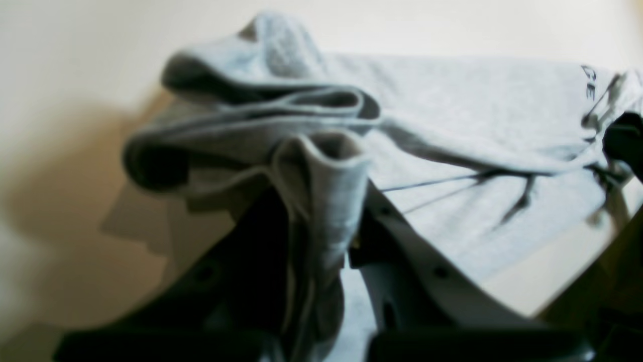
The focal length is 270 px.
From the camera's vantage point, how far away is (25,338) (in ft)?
0.341

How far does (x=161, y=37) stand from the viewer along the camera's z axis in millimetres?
132

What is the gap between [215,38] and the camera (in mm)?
143

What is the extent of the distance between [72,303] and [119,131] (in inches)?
2.98

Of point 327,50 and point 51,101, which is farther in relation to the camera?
point 327,50

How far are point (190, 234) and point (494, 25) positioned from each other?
0.969 feet

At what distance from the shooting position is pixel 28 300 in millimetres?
106

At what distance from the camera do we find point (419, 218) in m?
0.175

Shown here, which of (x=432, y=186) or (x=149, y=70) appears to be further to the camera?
(x=432, y=186)

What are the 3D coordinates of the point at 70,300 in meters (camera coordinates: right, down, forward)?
(-0.107, 0.049, 0.112)

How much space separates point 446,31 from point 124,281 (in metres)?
0.266

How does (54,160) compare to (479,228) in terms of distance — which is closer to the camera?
(54,160)

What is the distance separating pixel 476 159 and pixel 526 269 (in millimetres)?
101

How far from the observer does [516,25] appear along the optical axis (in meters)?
0.258

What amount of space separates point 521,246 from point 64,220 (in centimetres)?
27.5

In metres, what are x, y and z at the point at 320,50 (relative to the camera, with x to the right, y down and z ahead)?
(-0.004, -0.083, 0.168)

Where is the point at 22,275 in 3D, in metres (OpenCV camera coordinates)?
(-0.121, 0.037, 0.106)

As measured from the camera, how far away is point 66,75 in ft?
0.380

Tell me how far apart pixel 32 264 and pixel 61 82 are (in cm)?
7.6

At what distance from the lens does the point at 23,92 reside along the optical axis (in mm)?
110

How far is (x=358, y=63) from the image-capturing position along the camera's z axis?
0.580ft
